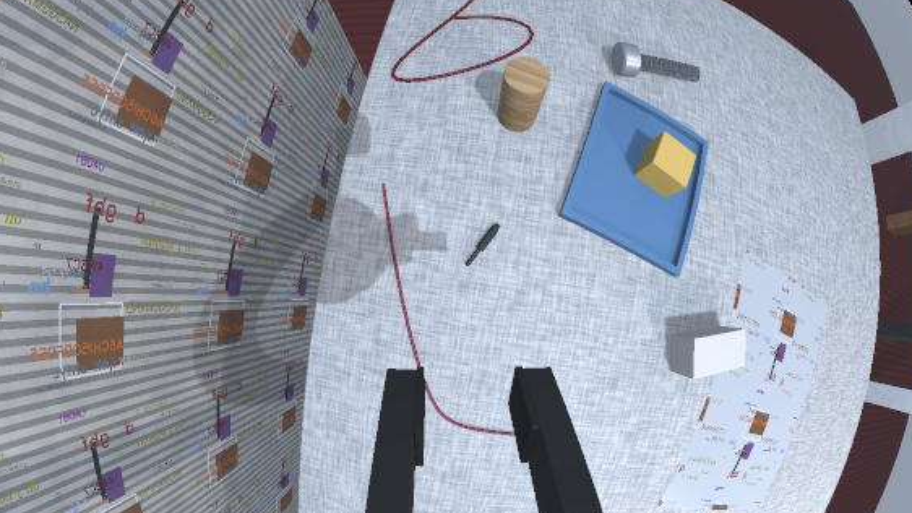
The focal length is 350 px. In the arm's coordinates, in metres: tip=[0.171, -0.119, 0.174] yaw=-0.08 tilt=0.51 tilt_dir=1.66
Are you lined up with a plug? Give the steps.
Plug: at (484, 242)
Spot straight below the gripper: (467, 324)
Gap right in the picture ≈ 0.014 m
Gap up in the picture ≈ 0.069 m
Picture right, in the arm's axes = (cos(yaw), sin(yaw)) = (cos(-0.08), sin(-0.08)) = (0.997, -0.080)
Picture up, in the arm's axes = (-sin(yaw), cos(yaw)) = (0.080, 0.997)
Move = gap right * picture right + gap up * picture up = 0.014 * (0.997, -0.080) + 0.069 * (0.080, 0.997) = (0.019, 0.068) m
Target = tip + move = (0.171, -0.119) + (0.019, 0.068) = (0.190, -0.051) m
Length of the move = sqrt(0.019^2 + 0.068^2) = 0.071 m
Lined up (within 0.02 m)? 0.071 >= 0.02, so no
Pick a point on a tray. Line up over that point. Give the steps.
Tray: at (620, 193)
Spot straight below the gripper: (467, 324)
Gap right in the picture ≈ 0.144 m
Gap up in the picture ≈ 0.120 m
Picture right, in the arm's axes = (cos(yaw), sin(yaw)) = (cos(-0.08), sin(-0.08)) = (0.997, -0.080)
Picture up, in the arm's axes = (-sin(yaw), cos(yaw)) = (0.080, 0.997)
Move = gap right * picture right + gap up * picture up = 0.144 * (0.997, -0.080) + 0.120 * (0.080, 0.997) = (0.153, 0.108) m
Target = tip + move = (0.171, -0.119) + (0.153, 0.108) = (0.324, -0.011) m
Length of the move = sqrt(0.153^2 + 0.108^2) = 0.187 m
Lined up before moving (within 0.02 m)? 0.187 >= 0.02, so no
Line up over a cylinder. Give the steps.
Cylinder: at (521, 93)
Spot straight below the gripper: (467, 324)
Gap right in the picture ≈ 0.042 m
Gap up in the picture ≈ 0.178 m
Picture right, in the arm's axes = (cos(yaw), sin(yaw)) = (cos(-0.08), sin(-0.08)) = (0.997, -0.080)
Picture up, in the arm's axes = (-sin(yaw), cos(yaw)) = (0.080, 0.997)
Move = gap right * picture right + gap up * picture up = 0.042 * (0.997, -0.080) + 0.178 * (0.080, 0.997) = (0.056, 0.174) m
Target = tip + move = (0.171, -0.119) + (0.056, 0.174) = (0.227, 0.055) m
Length of the move = sqrt(0.056^2 + 0.174^2) = 0.183 m
Lined up before moving (within 0.02 m)? 0.183 >= 0.02, so no
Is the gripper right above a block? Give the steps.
Block: at (708, 351)
Spot straight below the gripper: (467, 324)
Gap right in the picture ≈ 0.218 m
Gap up in the picture ≈ -0.023 m
Picture right, in the arm's axes = (cos(yaw), sin(yaw)) = (cos(-0.08), sin(-0.08)) = (0.997, -0.080)
Picture up, in the arm's axes = (-sin(yaw), cos(yaw)) = (0.080, 0.997)
Move = gap right * picture right + gap up * picture up = 0.218 * (0.997, -0.080) + (-0.023) * (0.080, 0.997) = (0.216, -0.040) m
Target = tip + move = (0.171, -0.119) + (0.216, -0.040) = (0.387, -0.159) m
Length of the move = sqrt(0.216^2 + (-0.040)^2) = 0.220 m
Lined up (within 0.02 m)? 0.220 >= 0.02, so no
